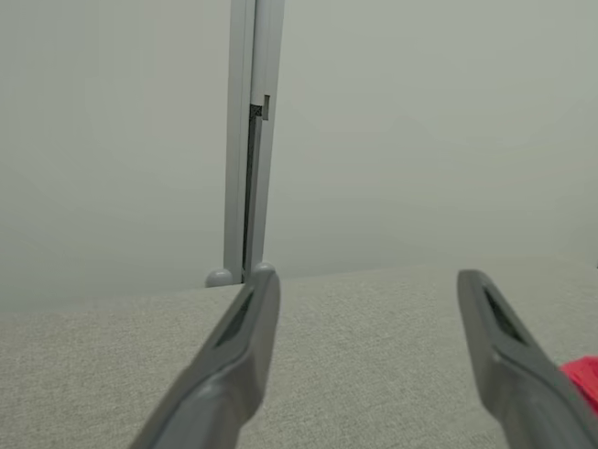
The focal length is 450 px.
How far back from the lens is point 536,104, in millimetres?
811 millimetres
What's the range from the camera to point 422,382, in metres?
0.295 metres
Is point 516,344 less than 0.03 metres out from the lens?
no
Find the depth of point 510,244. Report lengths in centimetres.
93.7 centimetres
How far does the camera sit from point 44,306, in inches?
25.1 inches
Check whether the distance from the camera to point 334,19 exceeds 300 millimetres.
yes
